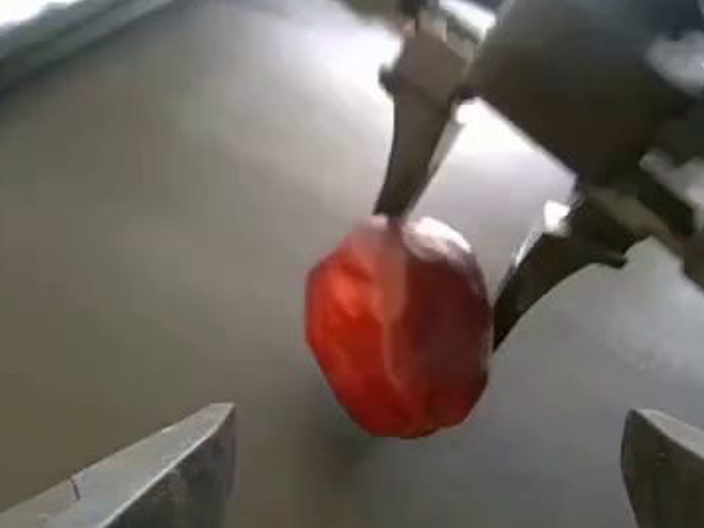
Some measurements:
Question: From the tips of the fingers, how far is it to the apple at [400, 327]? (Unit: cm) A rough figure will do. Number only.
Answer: 10

